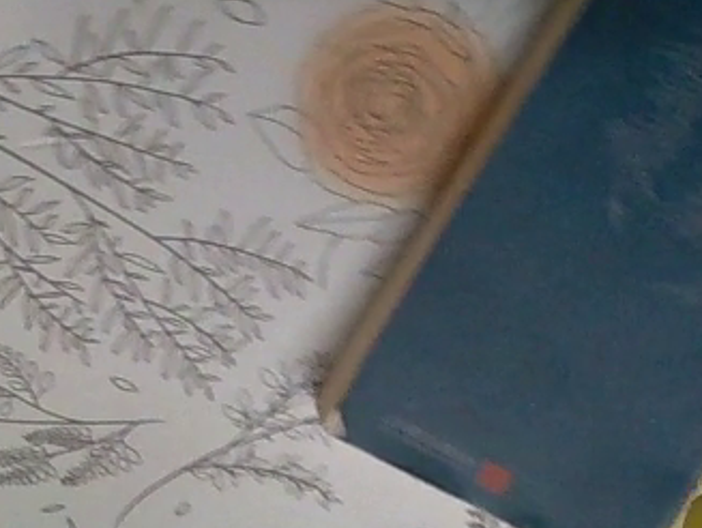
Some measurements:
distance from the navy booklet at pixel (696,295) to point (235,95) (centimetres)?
10.2 cm
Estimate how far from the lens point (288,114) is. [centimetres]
16.8 cm
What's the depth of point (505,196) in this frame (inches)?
6.6 in
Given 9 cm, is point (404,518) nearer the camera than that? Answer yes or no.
no
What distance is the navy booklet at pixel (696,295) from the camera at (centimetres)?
17.8 cm
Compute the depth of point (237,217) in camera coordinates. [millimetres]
173 mm
